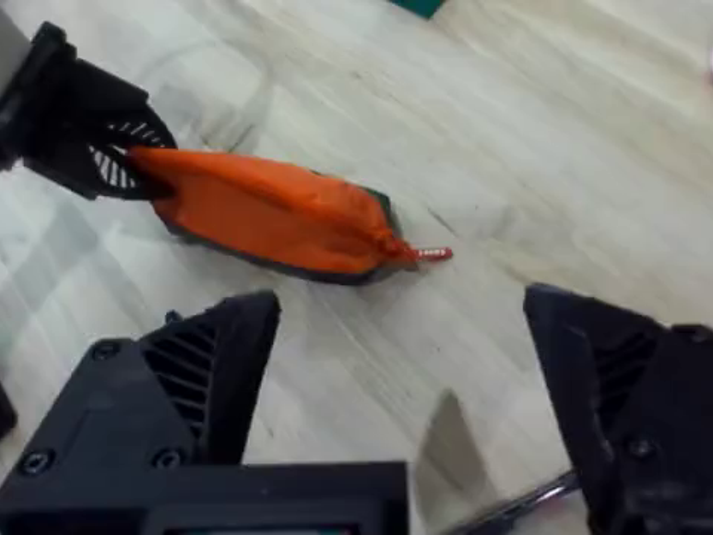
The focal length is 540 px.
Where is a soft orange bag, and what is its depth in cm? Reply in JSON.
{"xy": [305, 223], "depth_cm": 39.4}
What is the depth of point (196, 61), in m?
0.578
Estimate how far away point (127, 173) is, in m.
0.428
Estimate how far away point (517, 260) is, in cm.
41.2
